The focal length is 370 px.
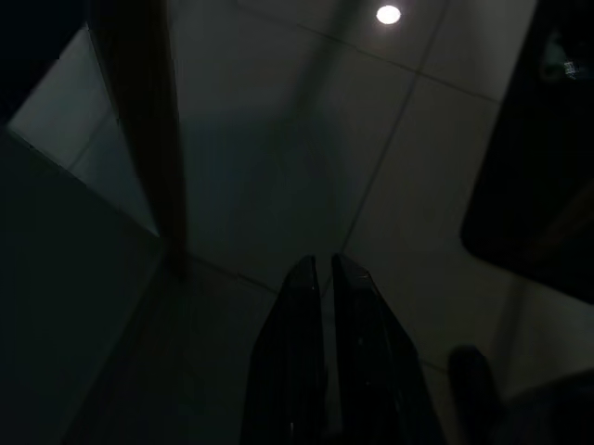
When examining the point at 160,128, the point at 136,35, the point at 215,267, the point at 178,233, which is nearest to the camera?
the point at 136,35

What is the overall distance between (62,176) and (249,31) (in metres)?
0.676

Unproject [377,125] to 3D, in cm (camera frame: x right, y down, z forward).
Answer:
(18.0, -21.9, 83.0)

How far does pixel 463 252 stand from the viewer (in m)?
0.756

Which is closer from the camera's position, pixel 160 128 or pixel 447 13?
pixel 160 128

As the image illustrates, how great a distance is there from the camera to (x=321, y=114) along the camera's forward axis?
83.2 centimetres

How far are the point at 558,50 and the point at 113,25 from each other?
985 mm

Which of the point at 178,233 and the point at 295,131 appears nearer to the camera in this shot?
the point at 178,233

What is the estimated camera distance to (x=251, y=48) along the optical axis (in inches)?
34.01

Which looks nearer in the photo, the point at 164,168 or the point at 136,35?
the point at 136,35

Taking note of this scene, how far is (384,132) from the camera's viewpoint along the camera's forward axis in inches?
32.53

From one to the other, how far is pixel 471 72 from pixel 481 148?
19.6cm

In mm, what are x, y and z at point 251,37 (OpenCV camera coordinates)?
(-108, -440, 871)

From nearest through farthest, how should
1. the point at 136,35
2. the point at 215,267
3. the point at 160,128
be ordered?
the point at 136,35, the point at 160,128, the point at 215,267

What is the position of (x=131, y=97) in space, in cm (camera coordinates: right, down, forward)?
(-11.9, -9.0, 26.4)

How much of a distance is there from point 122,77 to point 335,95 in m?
0.661

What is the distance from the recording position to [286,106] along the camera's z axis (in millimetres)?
834

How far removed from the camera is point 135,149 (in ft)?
1.066

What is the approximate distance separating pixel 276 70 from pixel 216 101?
156mm

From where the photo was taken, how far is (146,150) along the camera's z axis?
0.323m

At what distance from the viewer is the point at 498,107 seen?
849 millimetres

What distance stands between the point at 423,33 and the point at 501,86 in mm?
225

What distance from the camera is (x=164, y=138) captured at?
1.031ft
